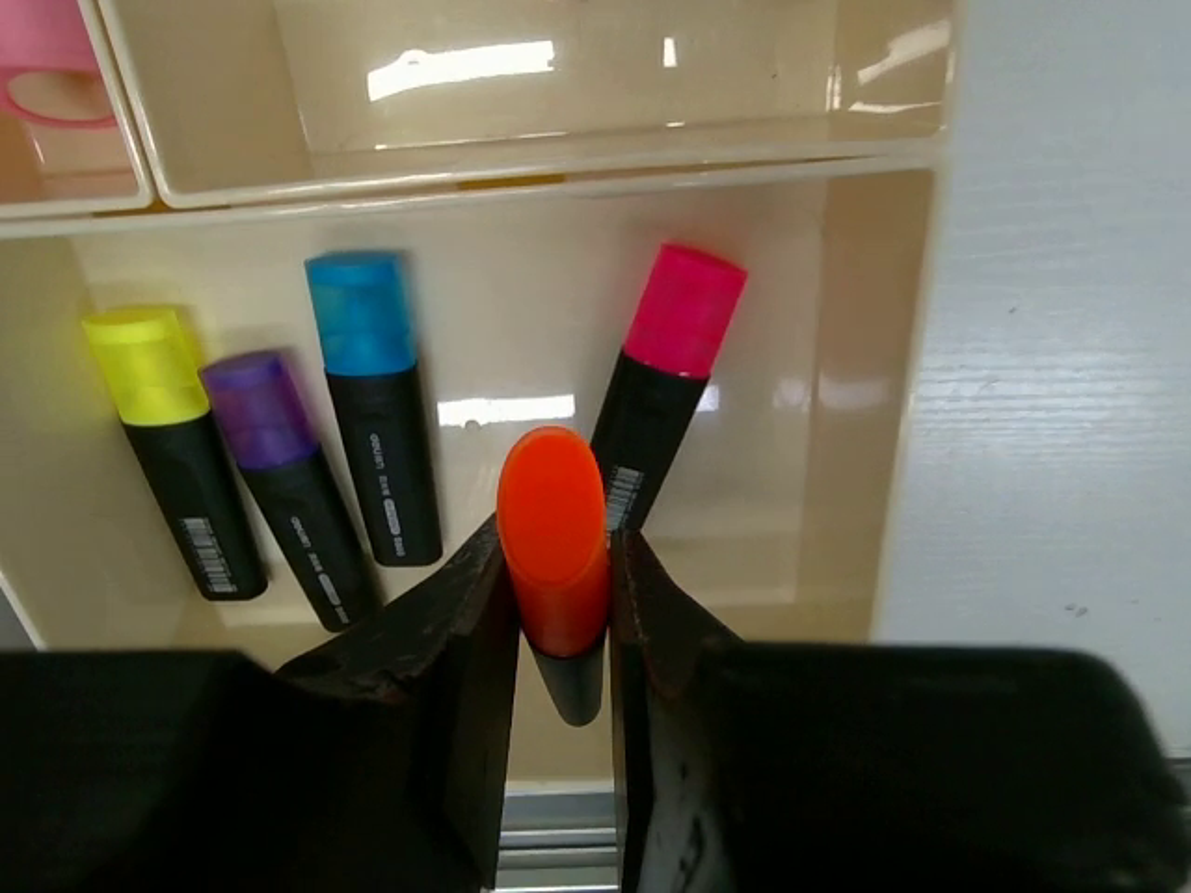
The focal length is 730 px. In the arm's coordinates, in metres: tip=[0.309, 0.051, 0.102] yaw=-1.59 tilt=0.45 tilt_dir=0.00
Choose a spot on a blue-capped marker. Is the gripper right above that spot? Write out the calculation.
Blue-capped marker: at (378, 399)
Going straight down, the gripper lands at: (565, 534)
Error right in the picture ≈ -0.059 m
Error up in the picture ≈ 0.003 m
Picture right, in the arm's axes = (cos(yaw), sin(yaw)) = (cos(-1.59), sin(-1.59)) = (-0.019, -1.000)
Picture up, in the arm's axes = (-sin(yaw), cos(yaw)) = (1.000, -0.019)
Move = error right · picture right + error up · picture up = -0.059 · (-0.019, -1.000) + 0.003 · (1.000, -0.019) = (0.004, 0.059) m
New position = tip + move = (0.309, 0.051) + (0.004, 0.059) = (0.313, 0.110) m
Length of the move = √(0.004² + 0.059²) = 0.059 m
Lined up (within 0.02 m)? 0.059 ≥ 0.02, so no
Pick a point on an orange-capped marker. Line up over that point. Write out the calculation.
Orange-capped marker: at (551, 531)
Going straight down, the gripper lands at: (565, 534)
Error right in the picture ≈ -0.001 m
Error up in the picture ≈ 0.017 m
Picture right, in the arm's axes = (cos(yaw), sin(yaw)) = (cos(-1.59), sin(-1.59)) = (-0.019, -1.000)
Picture up, in the arm's axes = (-sin(yaw), cos(yaw)) = (1.000, -0.019)
Move = error right · picture right + error up · picture up = -0.001 · (-0.019, -1.000) + 0.017 · (1.000, -0.019) = (0.017, 0.001) m
New position = tip + move = (0.309, 0.051) + (0.017, 0.001) = (0.326, 0.052) m
Length of the move = √(0.017² + 0.001²) = 0.017 m
Lined up before the move (within 0.02 m)? 0.017 < 0.02, so yes
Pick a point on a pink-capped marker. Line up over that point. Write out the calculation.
Pink-capped marker: at (661, 382)
Going straight down, the gripper lands at: (565, 534)
Error right in the picture ≈ 0.023 m
Error up in the picture ≈ 0.008 m
Picture right, in the arm's axes = (cos(yaw), sin(yaw)) = (cos(-1.59), sin(-1.59)) = (-0.019, -1.000)
Picture up, in the arm's axes = (-sin(yaw), cos(yaw)) = (1.000, -0.019)
Move = error right · picture right + error up · picture up = 0.023 · (-0.019, -1.000) + 0.008 · (1.000, -0.019) = (0.008, -0.023) m
New position = tip + move = (0.309, 0.051) + (0.008, -0.023) = (0.317, 0.028) m
Length of the move = √(0.008² + (-0.023)²) = 0.024 m
Lined up before the move (within 0.02 m)? 0.024 ≥ 0.02, so no
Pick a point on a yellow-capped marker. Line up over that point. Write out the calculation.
Yellow-capped marker: at (166, 447)
Going straight down, the gripper lands at: (565, 534)
Error right in the picture ≈ -0.128 m
Error up in the picture ≈ -0.013 m (measured in the arm's xy plane; from this camera angle, the point appears above the landing spot)
Picture right, in the arm's axes = (cos(yaw), sin(yaw)) = (cos(-1.59), sin(-1.59)) = (-0.019, -1.000)
Picture up, in the arm's axes = (-sin(yaw), cos(yaw)) = (1.000, -0.019)
Move = error right · picture right + error up · picture up = -0.128 · (-0.019, -1.000) + (-0.013) · (1.000, -0.019) = (-0.011, 0.128) m
New position = tip + move = (0.309, 0.051) + (-0.011, 0.128) = (0.298, 0.179) m
Length of the move = √((-0.011)² + 0.128²) = 0.128 m
Lined up before the move (within 0.02 m)? 0.128 ≥ 0.02, so no
